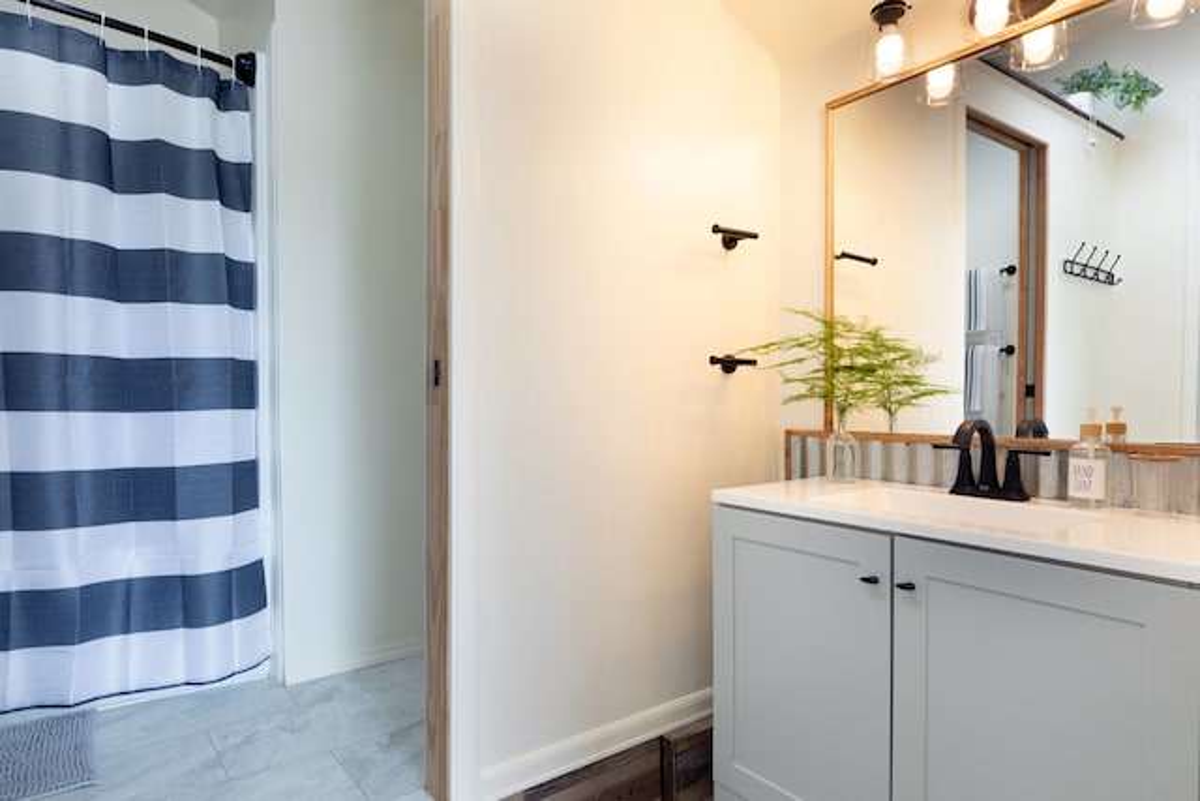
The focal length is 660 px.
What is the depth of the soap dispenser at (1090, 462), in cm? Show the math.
Edges: (1089, 406), (1087, 506)
Real span ≈ 20.9 cm
Span in pixels = √((1089 - 1087)² + (506 - 406)²) = 100 px
Distance = focal length · real span / span in pixels = 660 · 20.9 / 100 = 137.9 cm
